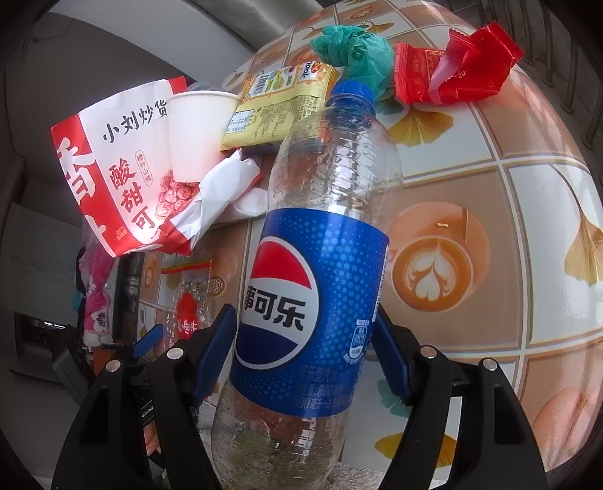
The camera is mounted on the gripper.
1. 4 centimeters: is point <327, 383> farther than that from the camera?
Yes.
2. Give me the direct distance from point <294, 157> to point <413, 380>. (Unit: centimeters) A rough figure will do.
10
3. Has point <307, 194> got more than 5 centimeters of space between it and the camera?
Yes.
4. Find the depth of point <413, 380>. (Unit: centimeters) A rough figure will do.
6
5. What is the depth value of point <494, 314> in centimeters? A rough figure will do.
8
